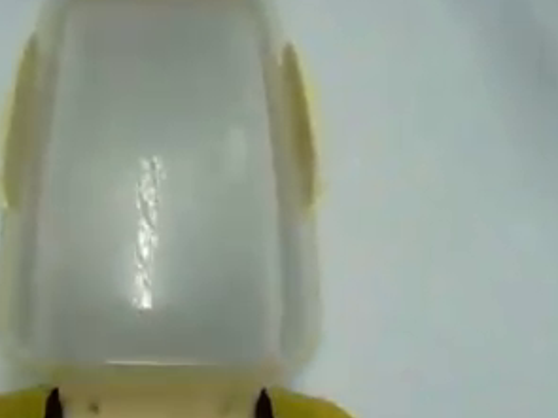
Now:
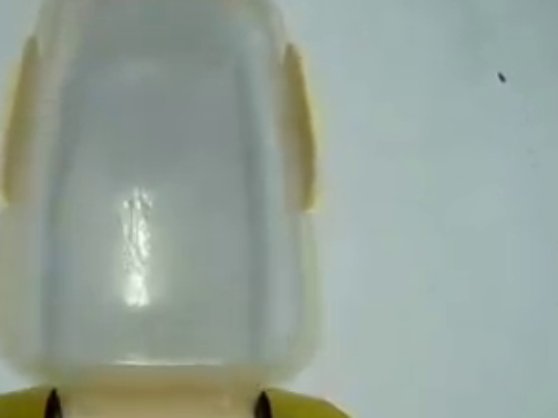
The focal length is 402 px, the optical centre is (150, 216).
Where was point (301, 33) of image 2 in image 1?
[390, 380]
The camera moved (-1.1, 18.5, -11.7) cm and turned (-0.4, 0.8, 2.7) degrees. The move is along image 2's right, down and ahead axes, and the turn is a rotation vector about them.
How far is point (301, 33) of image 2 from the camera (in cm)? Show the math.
In image 1: (390, 380)
Lens distortion: too large to triangulate
Estimated depth ≈ 24.3 cm
